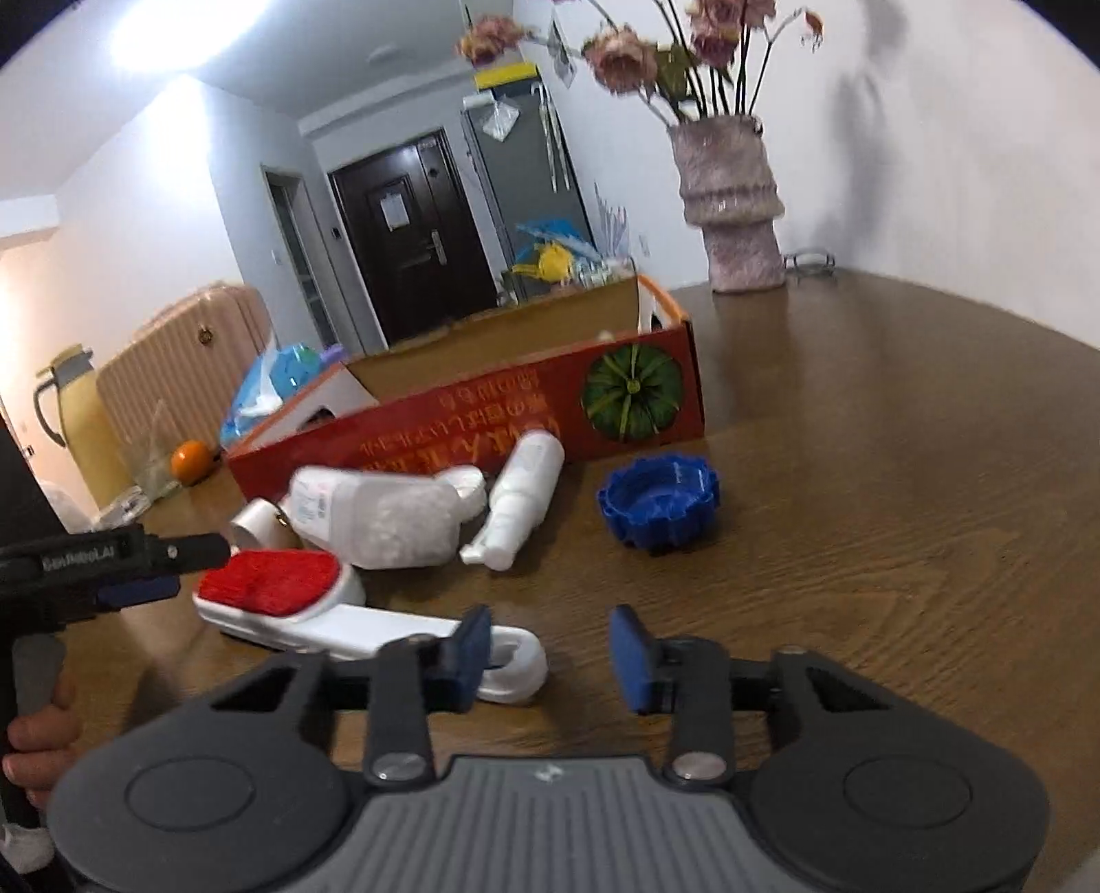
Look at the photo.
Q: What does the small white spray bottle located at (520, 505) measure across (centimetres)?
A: The small white spray bottle located at (520, 505): about 2.9 cm.
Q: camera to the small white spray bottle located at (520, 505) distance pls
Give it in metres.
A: I'd estimate 0.242 m.
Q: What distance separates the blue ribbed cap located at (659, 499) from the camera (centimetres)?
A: It's roughly 22.0 cm from the lens.
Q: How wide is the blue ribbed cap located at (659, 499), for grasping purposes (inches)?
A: 2.0 in wide.
